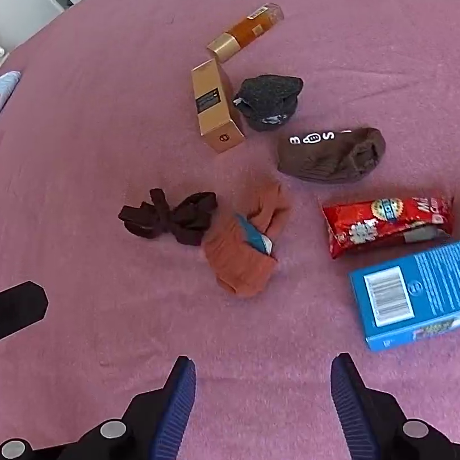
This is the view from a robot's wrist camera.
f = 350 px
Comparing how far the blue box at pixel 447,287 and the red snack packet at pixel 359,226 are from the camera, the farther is the red snack packet.
